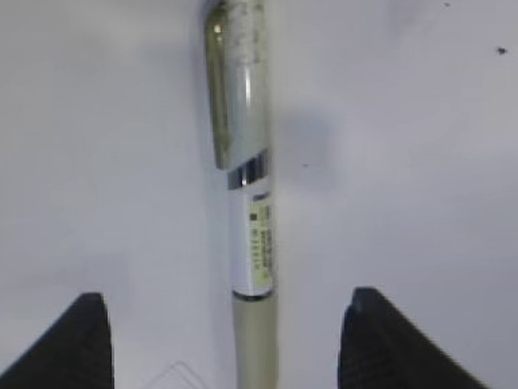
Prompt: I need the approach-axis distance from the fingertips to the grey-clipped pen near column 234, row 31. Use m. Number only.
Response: 0.066

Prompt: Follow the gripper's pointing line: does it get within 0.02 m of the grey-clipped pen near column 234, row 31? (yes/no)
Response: no

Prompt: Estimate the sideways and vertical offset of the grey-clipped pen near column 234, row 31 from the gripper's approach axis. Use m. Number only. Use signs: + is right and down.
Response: [0.005, -0.036]

